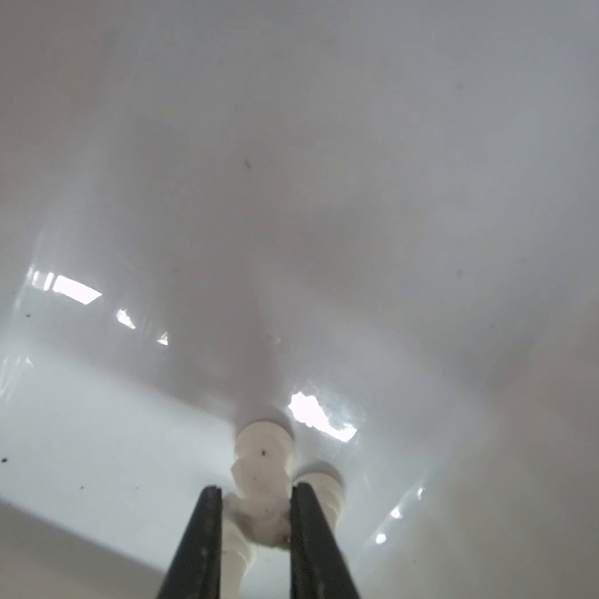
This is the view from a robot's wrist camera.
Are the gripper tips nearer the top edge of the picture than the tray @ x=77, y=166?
no
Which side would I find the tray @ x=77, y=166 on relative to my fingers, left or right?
left
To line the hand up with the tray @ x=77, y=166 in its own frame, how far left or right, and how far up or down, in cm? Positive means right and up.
(-4.2, 7.1)
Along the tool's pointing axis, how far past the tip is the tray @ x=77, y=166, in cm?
3.5
